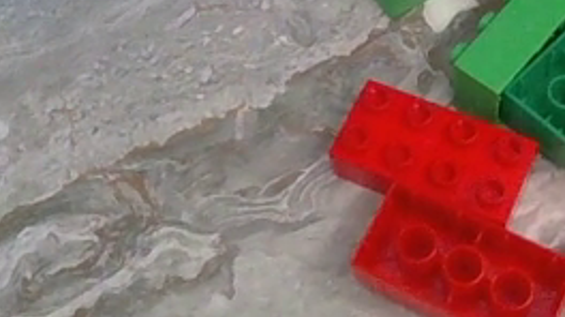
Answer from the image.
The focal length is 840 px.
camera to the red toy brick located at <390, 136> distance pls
I'd estimate 286 millimeters.
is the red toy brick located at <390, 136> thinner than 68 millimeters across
yep
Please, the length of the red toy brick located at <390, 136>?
62 millimeters end to end.
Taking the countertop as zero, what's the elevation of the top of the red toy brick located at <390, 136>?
Its top is 23 millimeters up.
